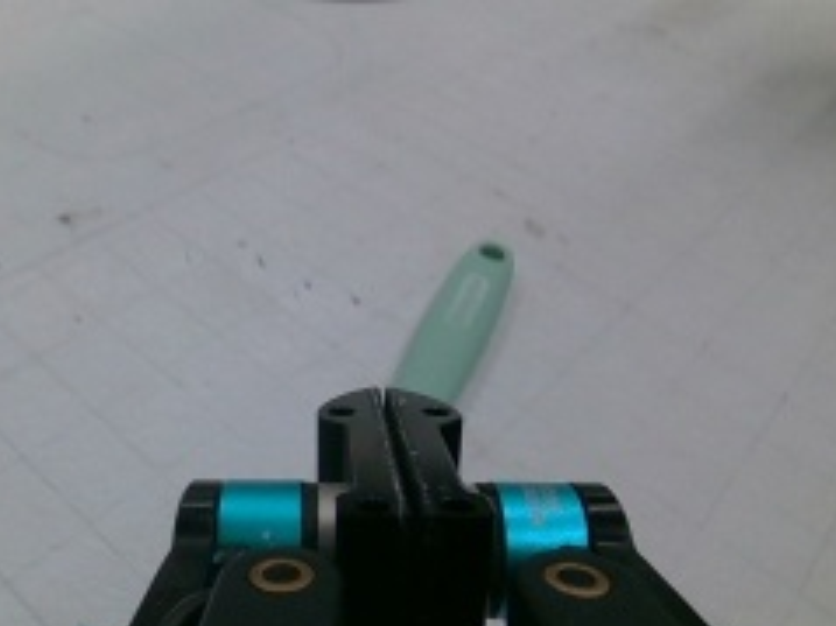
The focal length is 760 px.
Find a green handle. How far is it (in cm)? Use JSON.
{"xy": [456, 323], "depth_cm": 20.2}
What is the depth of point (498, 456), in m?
0.184
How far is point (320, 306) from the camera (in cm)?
21.2
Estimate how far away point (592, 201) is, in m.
0.262
